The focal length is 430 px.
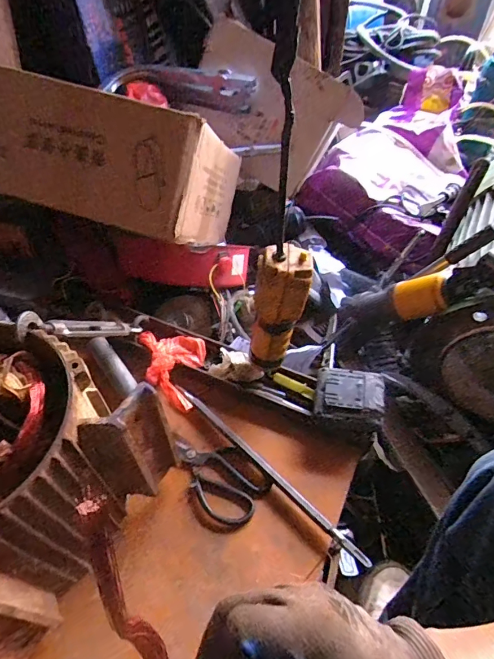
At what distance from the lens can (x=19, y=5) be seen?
3.019 ft

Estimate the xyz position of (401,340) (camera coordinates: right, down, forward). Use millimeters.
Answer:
(318, 23, 890)

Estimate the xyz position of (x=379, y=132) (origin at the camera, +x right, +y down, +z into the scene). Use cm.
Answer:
(35.4, -52.6, 115.5)

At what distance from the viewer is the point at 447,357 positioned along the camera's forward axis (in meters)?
0.771

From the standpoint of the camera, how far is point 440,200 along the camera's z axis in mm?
1023

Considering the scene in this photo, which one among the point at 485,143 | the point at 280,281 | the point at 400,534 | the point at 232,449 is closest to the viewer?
the point at 280,281

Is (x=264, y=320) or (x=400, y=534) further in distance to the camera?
(x=400, y=534)

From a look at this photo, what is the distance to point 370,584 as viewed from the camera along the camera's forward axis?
659 millimetres

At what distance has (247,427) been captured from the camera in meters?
0.629

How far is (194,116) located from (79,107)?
0.182m

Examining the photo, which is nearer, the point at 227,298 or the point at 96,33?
the point at 227,298

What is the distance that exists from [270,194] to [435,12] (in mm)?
1584

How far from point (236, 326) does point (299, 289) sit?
13.53 inches

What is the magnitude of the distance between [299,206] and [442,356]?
1.572 feet

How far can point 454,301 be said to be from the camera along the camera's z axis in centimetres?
69.0

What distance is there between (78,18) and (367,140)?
71.8 centimetres

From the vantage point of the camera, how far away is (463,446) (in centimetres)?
74.7

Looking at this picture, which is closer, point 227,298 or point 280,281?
point 280,281

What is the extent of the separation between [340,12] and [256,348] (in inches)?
40.87

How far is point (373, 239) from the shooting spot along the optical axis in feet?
3.199

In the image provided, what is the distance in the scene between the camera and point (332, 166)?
1.005 metres

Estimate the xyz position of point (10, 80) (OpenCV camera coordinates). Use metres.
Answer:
(-0.356, -0.373, 0.651)

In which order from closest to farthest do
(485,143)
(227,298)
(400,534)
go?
(400,534)
(227,298)
(485,143)
